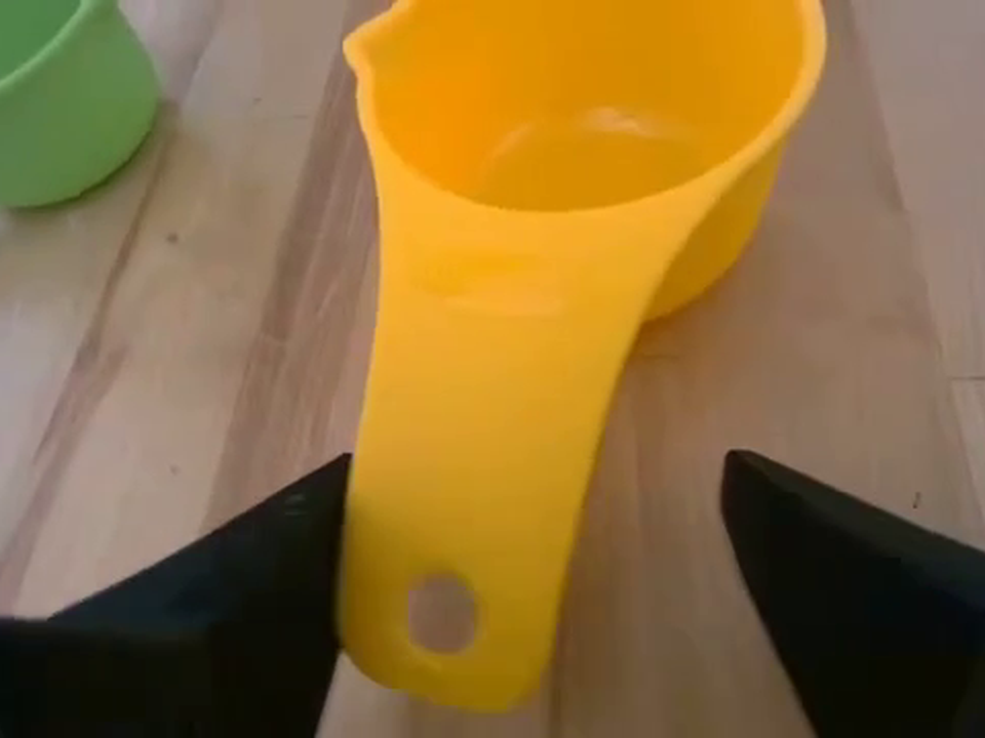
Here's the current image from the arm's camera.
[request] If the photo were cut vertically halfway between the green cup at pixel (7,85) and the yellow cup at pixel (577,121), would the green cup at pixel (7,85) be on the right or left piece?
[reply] left
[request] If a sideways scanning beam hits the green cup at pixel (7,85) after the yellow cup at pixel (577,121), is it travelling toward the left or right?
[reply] left
